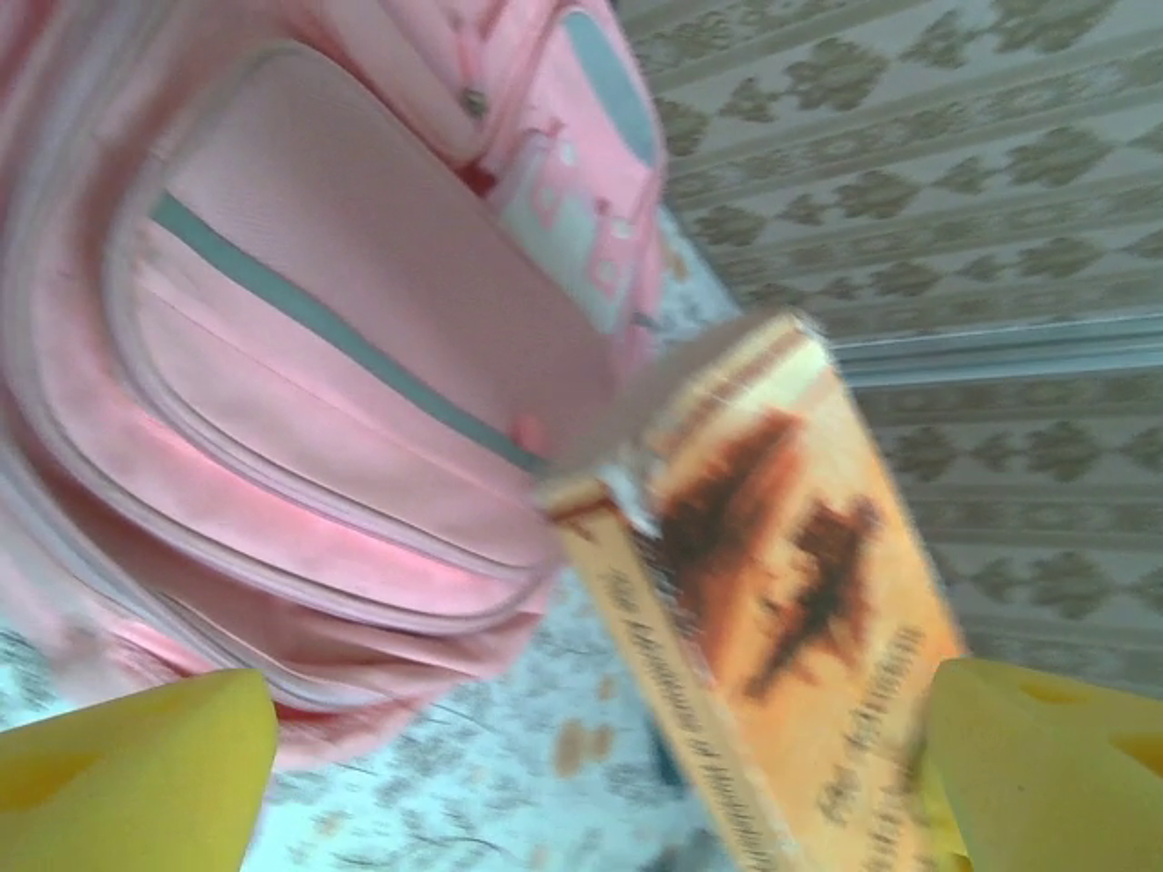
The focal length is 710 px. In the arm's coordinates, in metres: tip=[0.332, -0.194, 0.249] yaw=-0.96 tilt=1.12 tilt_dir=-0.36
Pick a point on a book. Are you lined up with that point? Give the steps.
Book: pixel (729, 513)
Spot straight below the gripper: (31, 608)
Error right in the image ≈ 0.078 m
Error up in the image ≈ 0.021 m
Image right, in the arm's axes = (cos(yaw), sin(yaw)) = (cos(-0.96), sin(-0.96)) = (0.574, -0.819)
Image up, in the arm's axes = (-sin(yaw), cos(yaw)) = (0.819, 0.574)
Move = error right * image right + error up * image up = 0.078 * (0.574, -0.819) + 0.021 * (0.819, 0.574) = (0.062, -0.052) m
Target = tip + move = (0.332, -0.194) + (0.062, -0.052) = (0.394, -0.246) m
Length of the move = sqrt(0.062^2 + (-0.052)^2) = 0.081 m
Lined up (within 0.02 m)? 0.081 >= 0.02, so no
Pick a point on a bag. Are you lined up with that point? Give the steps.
Bag: pixel (293, 371)
Spot straight below the gripper: (31, 608)
Error right in the image ≈ 0.068 m
Error up in the image ≈ 0.069 m
Image right, in the arm's axes = (cos(yaw), sin(yaw)) = (cos(-0.96), sin(-0.96)) = (0.574, -0.819)
Image up, in the arm's axes = (-sin(yaw), cos(yaw)) = (0.819, 0.574)
Move = error right * image right + error up * image up = 0.068 * (0.574, -0.819) + 0.069 * (0.819, 0.574) = (0.096, -0.016) m
Target = tip + move = (0.332, -0.194) + (0.096, -0.016) = (0.428, -0.210) m
Length of the move = sqrt(0.096^2 + (-0.016)^2) = 0.097 m
Lined up (within 0.02 m)? 0.097 >= 0.02, so no
